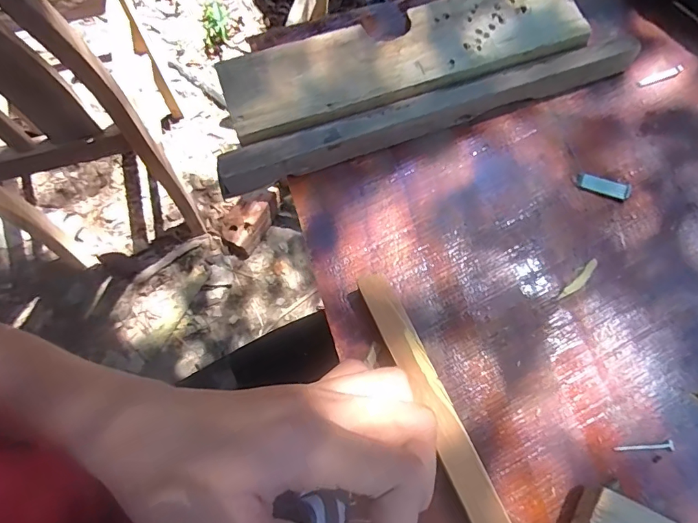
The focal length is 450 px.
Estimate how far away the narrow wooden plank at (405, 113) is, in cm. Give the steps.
Edges: (218, 179), (639, 47)
Real size ≈ 28.7 cm
Size in pixels = √((639 − 218)² + (179 − 47)²) = 441 px
Distance from the camera = focal length × real size / size in pixels = 450 × 28.7 / 441 = 29.3 cm
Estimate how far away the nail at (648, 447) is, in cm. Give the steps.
Edges: (614, 447), (674, 446)
Real size ≈ 3.2 cm
Size in pixels = √((674 − 614)² + (447 − 446)²) = 60 px
Distance from the camera = focal length × real size / size in pixels = 450 × 3.2 / 60 = 24.0 cm
